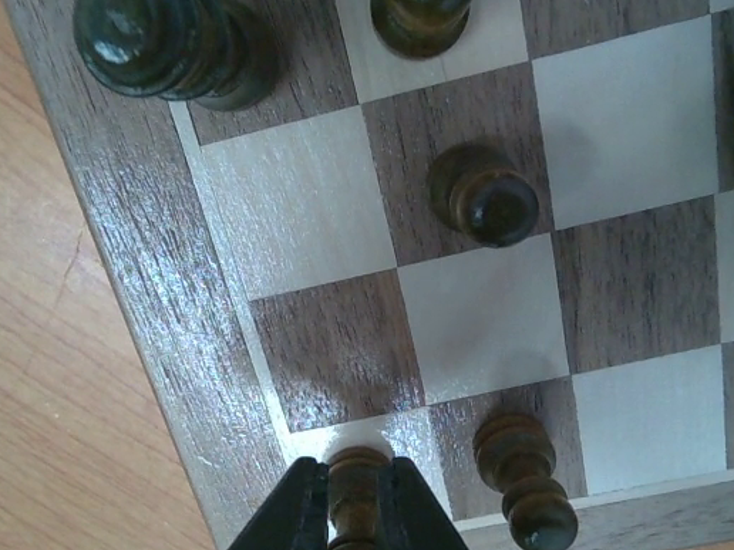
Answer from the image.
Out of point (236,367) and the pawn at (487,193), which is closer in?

The pawn at (487,193)

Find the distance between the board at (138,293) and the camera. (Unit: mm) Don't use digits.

One hundred eight millimetres

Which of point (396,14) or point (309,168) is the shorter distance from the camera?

Point (396,14)

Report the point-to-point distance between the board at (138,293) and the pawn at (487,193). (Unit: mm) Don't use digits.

Seventy millimetres

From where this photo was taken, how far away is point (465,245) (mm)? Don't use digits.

One hundred six millimetres

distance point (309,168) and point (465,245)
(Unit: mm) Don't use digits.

Thirty-two millimetres

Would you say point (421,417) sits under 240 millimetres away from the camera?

Yep

